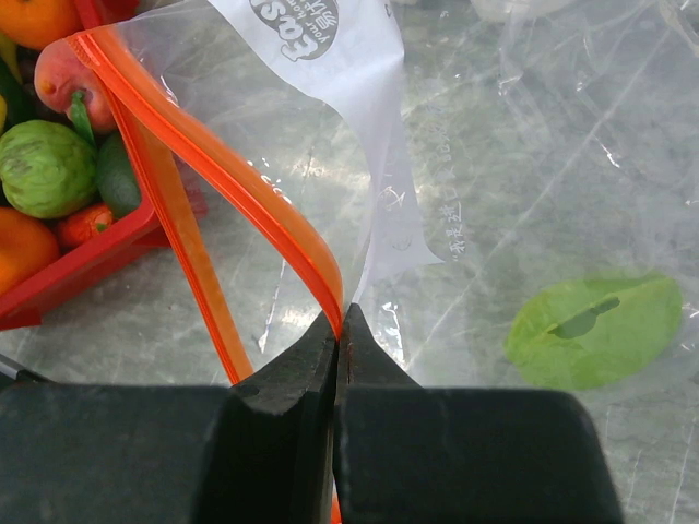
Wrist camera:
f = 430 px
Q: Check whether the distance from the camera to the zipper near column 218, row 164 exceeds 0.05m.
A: yes
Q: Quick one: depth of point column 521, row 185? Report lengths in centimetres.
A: 27.9
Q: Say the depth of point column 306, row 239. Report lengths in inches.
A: 4.2
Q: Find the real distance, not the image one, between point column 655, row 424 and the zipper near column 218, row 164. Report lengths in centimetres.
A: 28.5
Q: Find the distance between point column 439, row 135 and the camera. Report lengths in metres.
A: 0.297
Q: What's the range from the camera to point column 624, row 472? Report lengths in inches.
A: 10.1
